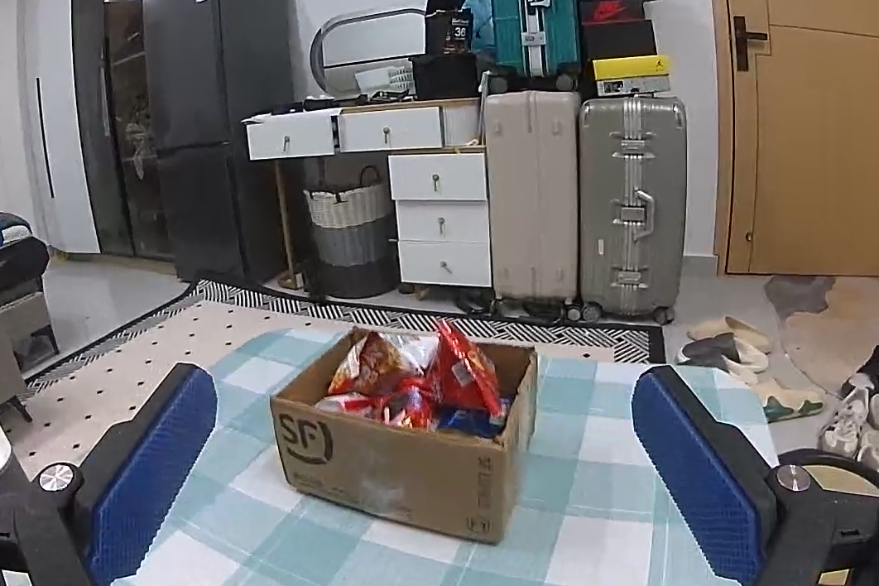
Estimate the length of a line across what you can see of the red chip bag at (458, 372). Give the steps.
Actual span: about 5.2 cm
Endpoints: (435, 379), (491, 364)
Apparent span = sqrt((491 - 435)^2 + (379 - 364)^2) = 58 px
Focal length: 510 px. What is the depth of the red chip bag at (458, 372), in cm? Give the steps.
Depth = focal length * actual span / apparent span = 510 * 5.2 / 58 = 45.7 cm
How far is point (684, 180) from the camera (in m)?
1.498
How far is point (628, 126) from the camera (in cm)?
151.1
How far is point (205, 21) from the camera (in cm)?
198.2
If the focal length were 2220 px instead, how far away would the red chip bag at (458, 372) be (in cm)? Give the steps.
Depth = focal length * actual span / apparent span = 2220 * 5.2 / 58 = 199.0 cm
